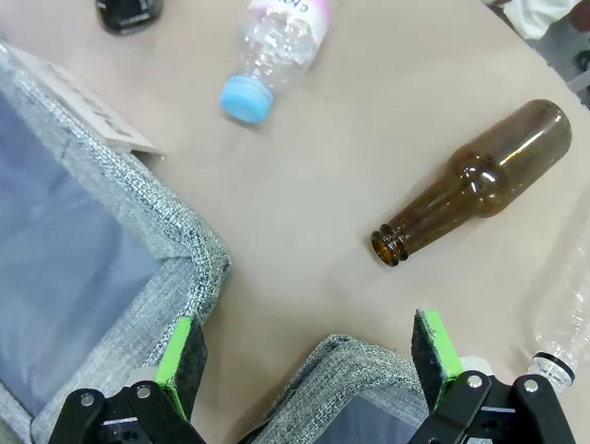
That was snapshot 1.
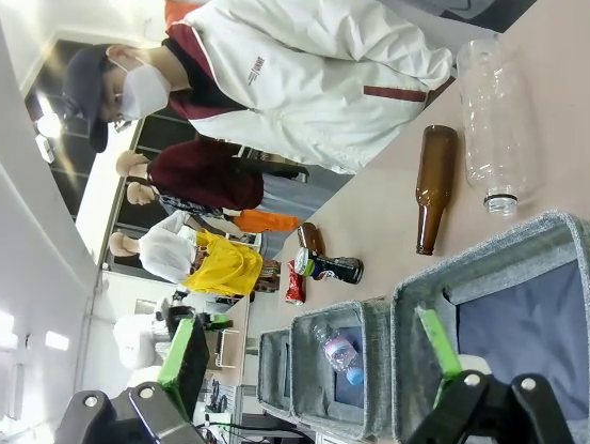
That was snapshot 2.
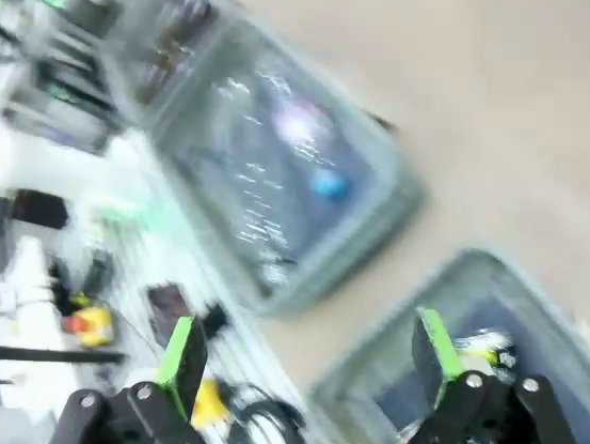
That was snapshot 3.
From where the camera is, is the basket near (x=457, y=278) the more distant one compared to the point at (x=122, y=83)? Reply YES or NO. NO.
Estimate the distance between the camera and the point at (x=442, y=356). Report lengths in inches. Depth: 4.3 inches.
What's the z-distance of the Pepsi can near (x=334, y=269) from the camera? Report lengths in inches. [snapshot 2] Estimated at 30.2 inches.
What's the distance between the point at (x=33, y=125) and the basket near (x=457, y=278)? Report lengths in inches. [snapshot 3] Roughly 92.0 inches.
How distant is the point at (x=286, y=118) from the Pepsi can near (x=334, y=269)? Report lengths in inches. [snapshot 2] Looks like 13.0 inches.
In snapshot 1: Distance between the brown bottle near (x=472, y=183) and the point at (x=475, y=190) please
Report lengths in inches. They're about 0.2 inches apart.
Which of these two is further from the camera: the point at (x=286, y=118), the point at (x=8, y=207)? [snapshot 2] The point at (x=8, y=207), I'd say.
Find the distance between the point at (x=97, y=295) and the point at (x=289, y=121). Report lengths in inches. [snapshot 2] My estimate is 219.6 inches.
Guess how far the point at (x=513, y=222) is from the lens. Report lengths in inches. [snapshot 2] About 16.8 inches.
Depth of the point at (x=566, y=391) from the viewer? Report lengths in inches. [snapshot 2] Close to 11.4 inches.
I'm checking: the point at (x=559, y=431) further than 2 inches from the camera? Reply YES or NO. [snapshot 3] YES.
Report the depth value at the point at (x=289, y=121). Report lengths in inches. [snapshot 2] Estimated at 32.1 inches.
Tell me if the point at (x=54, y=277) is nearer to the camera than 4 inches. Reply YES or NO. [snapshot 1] NO.
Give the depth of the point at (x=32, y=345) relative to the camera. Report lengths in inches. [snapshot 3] The depth is 31.2 inches.
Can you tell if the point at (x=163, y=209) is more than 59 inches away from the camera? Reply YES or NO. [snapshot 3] NO.
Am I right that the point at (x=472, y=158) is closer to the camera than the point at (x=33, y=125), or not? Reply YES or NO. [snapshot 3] YES.
